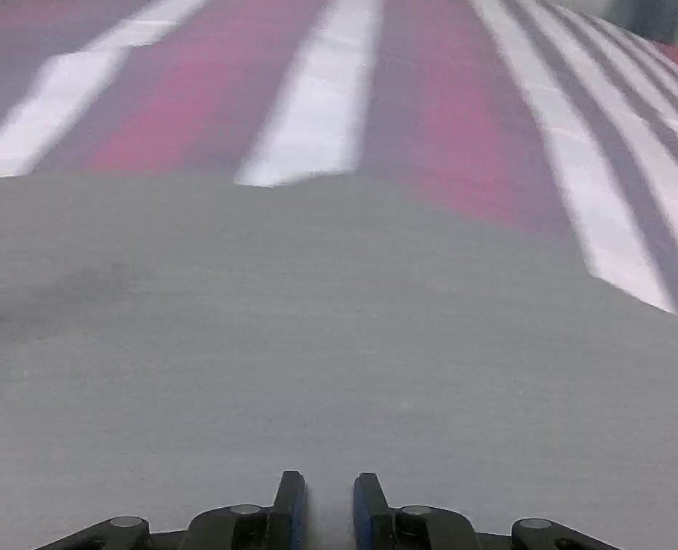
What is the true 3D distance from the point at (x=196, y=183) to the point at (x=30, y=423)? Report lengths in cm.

about 15.2 cm

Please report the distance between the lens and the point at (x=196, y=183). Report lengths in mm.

about 272 mm

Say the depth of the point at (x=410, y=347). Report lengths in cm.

about 21.4 cm

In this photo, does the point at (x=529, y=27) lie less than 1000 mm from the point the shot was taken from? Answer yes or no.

yes

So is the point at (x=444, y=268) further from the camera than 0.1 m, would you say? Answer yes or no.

yes

